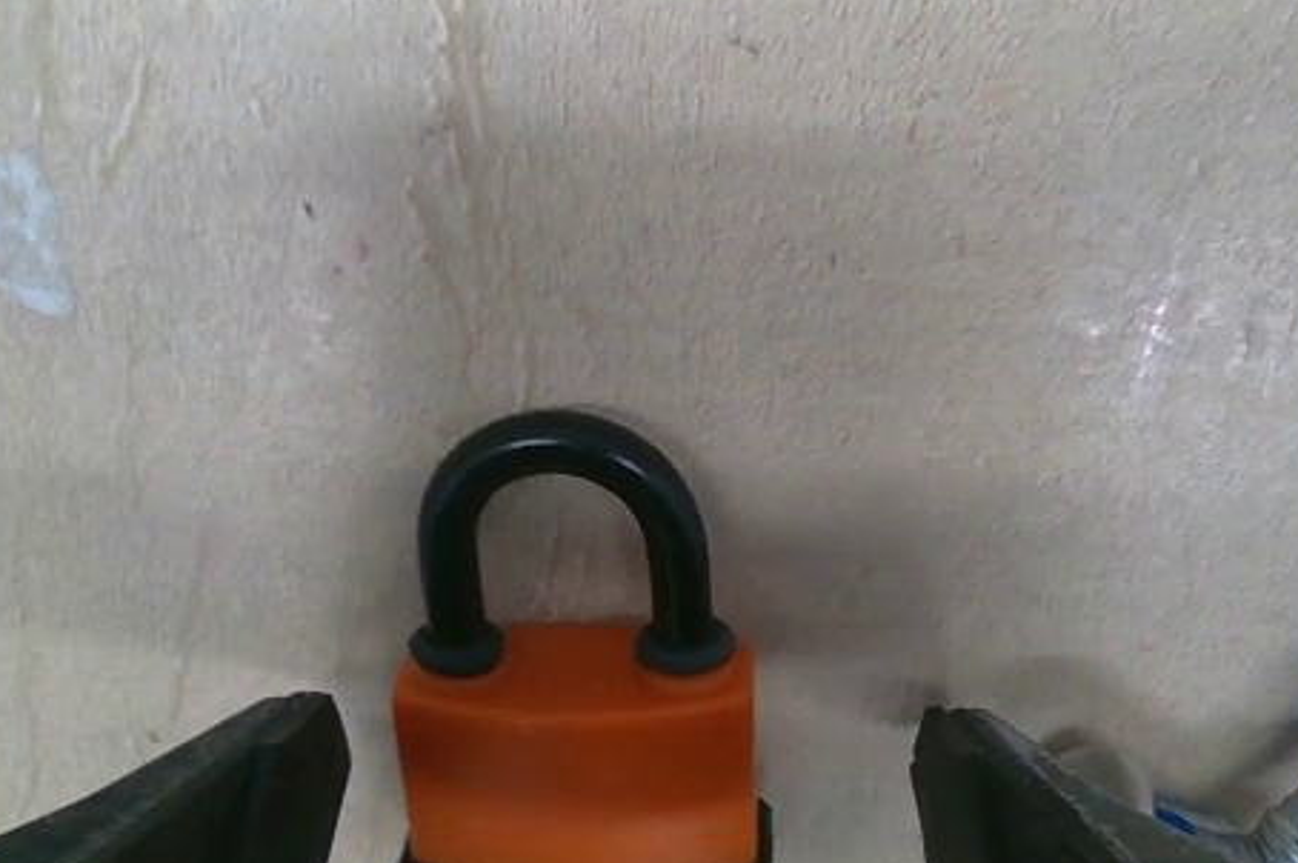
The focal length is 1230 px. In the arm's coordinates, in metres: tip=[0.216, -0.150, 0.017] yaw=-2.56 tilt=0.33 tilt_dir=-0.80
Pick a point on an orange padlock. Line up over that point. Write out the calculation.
Orange padlock: at (576, 727)
Spot straight below the gripper: (625, 726)
Gap right in the picture ≈ -0.004 m
Gap up in the picture ≈ 0.006 m
Picture right, in the arm's axes = (cos(yaw), sin(yaw)) = (cos(-2.56), sin(-2.56)) = (-0.836, -0.549)
Picture up, in the arm's axes = (-sin(yaw), cos(yaw)) = (0.549, -0.836)
Move = gap right × picture right + gap up × picture up = -0.004 × (-0.836, -0.549) + 0.006 × (0.549, -0.836) = (0.007, -0.003) m
Goal = tip + move = (0.216, -0.150) + (0.007, -0.003) = (0.223, -0.153) m
Length of the move = √(0.007² + (-0.003)²) = 0.008 m
Lined up before moving (within 0.02 m)? 0.008 < 0.02, so yes
